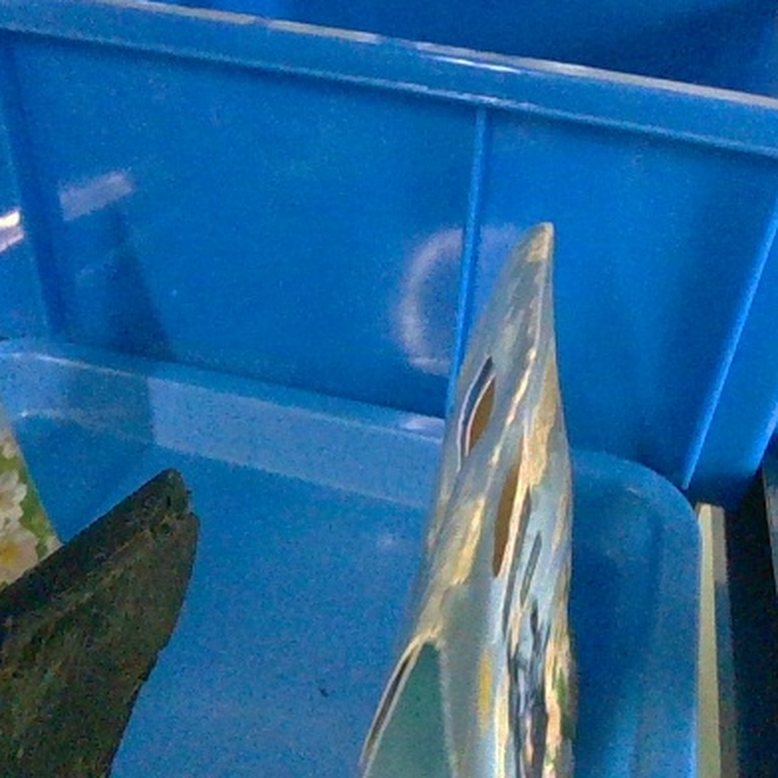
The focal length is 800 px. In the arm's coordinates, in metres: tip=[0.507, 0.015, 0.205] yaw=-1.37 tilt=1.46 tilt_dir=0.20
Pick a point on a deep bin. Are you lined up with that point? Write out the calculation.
Deep bin: pixel (693, 124)
Where the gripper would land if lowered straight down: (516, 622)
Offset right in the picture ≈ 0.060 m
Offset up in the picture ≈ 0.161 m
Picture right, in the arm's axes = (cos(yaw), sin(yaw)) = (cos(-1.37), sin(-1.37)) = (0.199, -0.980)
Picture up, in the arm's axes = (-sin(yaw), cos(yaw)) = (0.980, 0.199)
Move = offset right * picture right + offset up * picture up = 0.060 * (0.199, -0.980) + 0.161 * (0.980, 0.199) = (0.170, -0.027) m
Goal = tip + move = (0.507, 0.015) + (0.170, -0.027) = (0.677, -0.012) m
Distance to move = sqrt(0.170^2 + (-0.027)^2) = 0.172 m
Lined up (within 0.02 m)? 0.172 >= 0.02, so no
